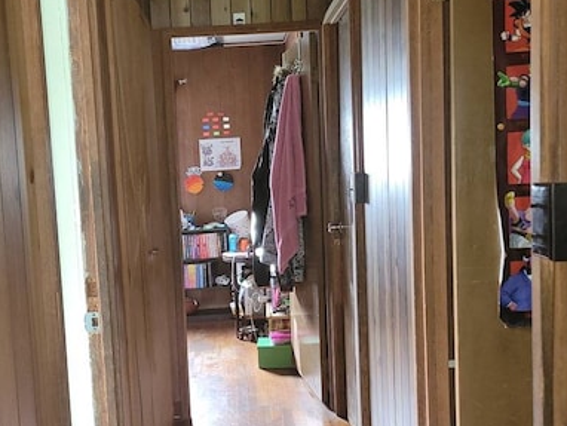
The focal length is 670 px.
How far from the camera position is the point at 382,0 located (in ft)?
7.67

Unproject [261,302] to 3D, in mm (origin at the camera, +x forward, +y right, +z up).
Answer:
(5337, -174, -712)

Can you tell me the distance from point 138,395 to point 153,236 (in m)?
0.85

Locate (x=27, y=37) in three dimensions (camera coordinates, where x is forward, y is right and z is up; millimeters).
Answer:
(1301, -504, 345)

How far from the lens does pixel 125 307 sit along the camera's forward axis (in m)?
2.14

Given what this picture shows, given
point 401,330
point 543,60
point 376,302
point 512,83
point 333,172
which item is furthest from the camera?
point 333,172

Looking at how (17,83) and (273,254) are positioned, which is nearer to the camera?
(17,83)

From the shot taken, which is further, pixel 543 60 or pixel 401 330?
pixel 401 330

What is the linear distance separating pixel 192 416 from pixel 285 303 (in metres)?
1.26

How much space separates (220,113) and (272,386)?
288 cm

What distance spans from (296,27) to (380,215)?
4.82 ft

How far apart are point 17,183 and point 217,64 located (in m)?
5.11

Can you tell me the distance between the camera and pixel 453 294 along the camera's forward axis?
186 centimetres

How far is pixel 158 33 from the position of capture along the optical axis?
3467 millimetres

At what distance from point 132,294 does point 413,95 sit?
1.14 meters

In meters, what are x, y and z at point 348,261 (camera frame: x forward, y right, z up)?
(3.38, 0.32, -0.25)

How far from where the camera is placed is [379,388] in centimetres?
269

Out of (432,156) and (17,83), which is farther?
(432,156)

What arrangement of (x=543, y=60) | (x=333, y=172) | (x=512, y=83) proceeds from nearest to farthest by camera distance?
(x=543, y=60) → (x=512, y=83) → (x=333, y=172)

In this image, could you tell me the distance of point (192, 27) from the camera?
11.5 ft

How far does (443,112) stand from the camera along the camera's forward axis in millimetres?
1864

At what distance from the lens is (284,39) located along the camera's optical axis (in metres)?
5.74

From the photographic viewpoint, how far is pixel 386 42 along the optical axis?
229cm
